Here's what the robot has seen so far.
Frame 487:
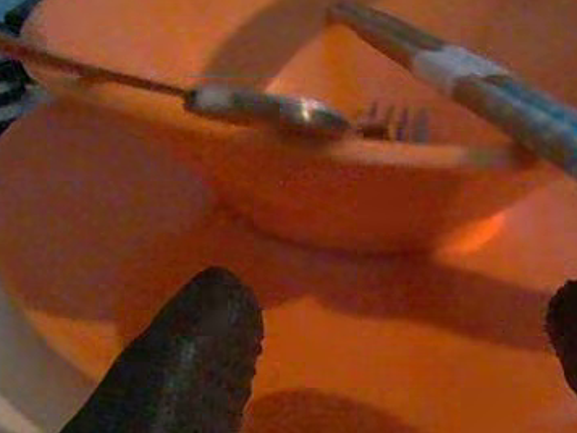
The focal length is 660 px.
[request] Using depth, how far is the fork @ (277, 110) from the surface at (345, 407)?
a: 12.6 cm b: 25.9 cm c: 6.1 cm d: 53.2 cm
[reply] c: 6.1 cm
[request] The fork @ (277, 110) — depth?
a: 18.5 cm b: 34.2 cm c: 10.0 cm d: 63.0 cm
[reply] c: 10.0 cm
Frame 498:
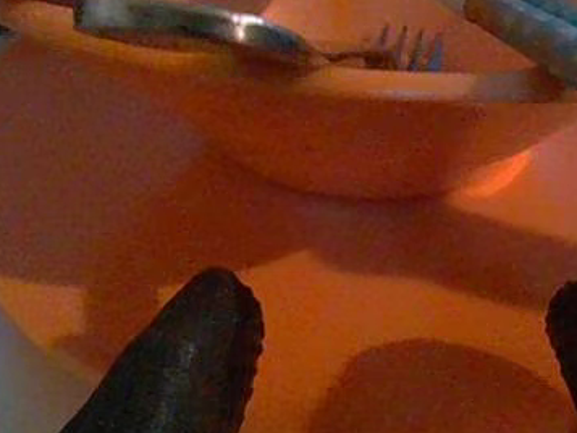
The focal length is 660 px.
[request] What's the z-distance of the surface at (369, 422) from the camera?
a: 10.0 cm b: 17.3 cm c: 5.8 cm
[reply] a: 10.0 cm
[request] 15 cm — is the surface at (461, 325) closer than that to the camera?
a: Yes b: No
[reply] a: Yes
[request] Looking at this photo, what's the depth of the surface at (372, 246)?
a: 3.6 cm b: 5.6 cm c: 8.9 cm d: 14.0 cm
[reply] d: 14.0 cm
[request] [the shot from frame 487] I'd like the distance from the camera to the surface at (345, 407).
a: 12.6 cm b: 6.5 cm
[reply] a: 12.6 cm
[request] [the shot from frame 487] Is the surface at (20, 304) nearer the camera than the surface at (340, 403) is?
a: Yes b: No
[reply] b: No
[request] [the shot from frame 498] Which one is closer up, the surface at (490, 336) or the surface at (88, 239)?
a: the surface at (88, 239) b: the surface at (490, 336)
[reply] b: the surface at (490, 336)
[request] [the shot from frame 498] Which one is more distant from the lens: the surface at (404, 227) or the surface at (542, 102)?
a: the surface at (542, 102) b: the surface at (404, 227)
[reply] b: the surface at (404, 227)
